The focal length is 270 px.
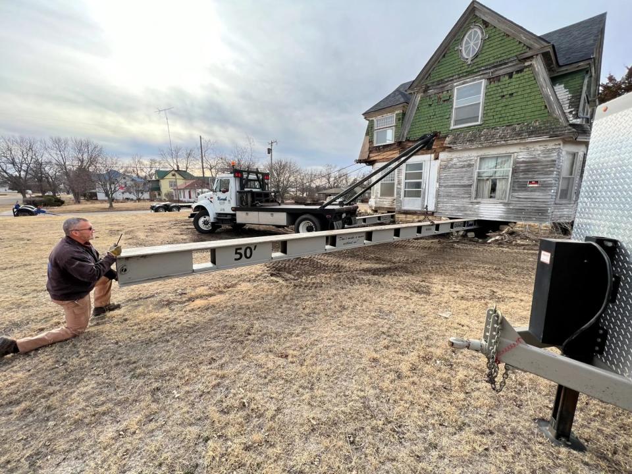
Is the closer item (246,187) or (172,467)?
(172,467)

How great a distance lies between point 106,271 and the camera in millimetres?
2834

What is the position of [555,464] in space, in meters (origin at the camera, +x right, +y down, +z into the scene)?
(1.45, 1.37, 1.63)

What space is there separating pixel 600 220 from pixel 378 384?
190cm

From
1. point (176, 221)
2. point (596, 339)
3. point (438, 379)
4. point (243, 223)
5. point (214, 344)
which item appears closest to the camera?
point (596, 339)

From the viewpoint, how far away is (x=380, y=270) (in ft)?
18.7

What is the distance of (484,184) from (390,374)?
10.5 metres

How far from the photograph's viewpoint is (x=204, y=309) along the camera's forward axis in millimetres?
3799

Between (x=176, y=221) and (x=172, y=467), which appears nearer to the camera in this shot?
(x=172, y=467)

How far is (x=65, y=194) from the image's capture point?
242 feet

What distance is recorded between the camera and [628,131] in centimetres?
146

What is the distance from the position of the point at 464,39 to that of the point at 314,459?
14.1m

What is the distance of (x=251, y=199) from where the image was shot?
10383 millimetres

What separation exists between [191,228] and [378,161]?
32.0ft

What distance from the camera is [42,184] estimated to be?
156ft

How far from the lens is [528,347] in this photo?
1492mm

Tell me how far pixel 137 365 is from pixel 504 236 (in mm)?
10639

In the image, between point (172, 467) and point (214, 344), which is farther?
point (214, 344)

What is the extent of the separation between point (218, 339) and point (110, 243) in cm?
738

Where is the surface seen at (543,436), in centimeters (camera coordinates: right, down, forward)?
(152, 133, 181)

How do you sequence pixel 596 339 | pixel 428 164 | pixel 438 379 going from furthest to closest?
1. pixel 428 164
2. pixel 438 379
3. pixel 596 339

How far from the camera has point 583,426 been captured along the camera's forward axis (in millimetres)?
1910

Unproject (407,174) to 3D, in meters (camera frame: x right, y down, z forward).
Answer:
(4.35, -3.00, 12.88)
